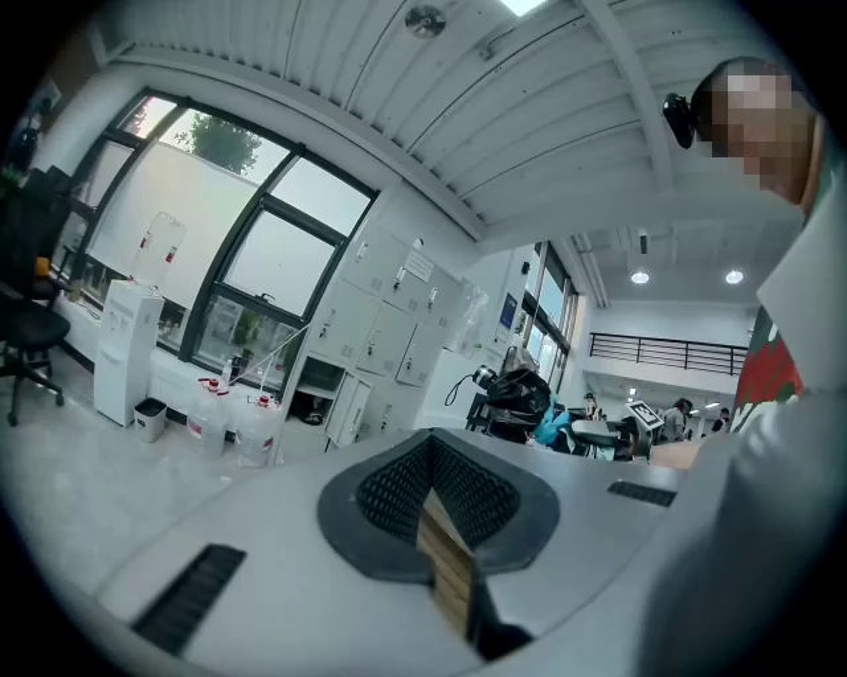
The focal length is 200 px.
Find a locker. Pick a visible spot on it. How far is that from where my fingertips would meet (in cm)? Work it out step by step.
Where the fingertips would meet: pixel (440, 427), depth ~ 11.0 cm
Locker: pixel (387, 344), depth ~ 131.2 cm
Forward = object depth - fingertip depth = 131.2 - 11.0 = 120.2 cm
Right of the fingertips ~ -26.9 cm
Down from the fingertips ~ 0.4 cm
Distance = sqrt(forward**2 + right**2 + down**2) = sqrt(120.2**2 + (-26.9)**2 + 0.4**2) = 123.2 cm
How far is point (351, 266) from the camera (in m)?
1.14
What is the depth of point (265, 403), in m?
1.10
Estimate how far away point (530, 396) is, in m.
0.31
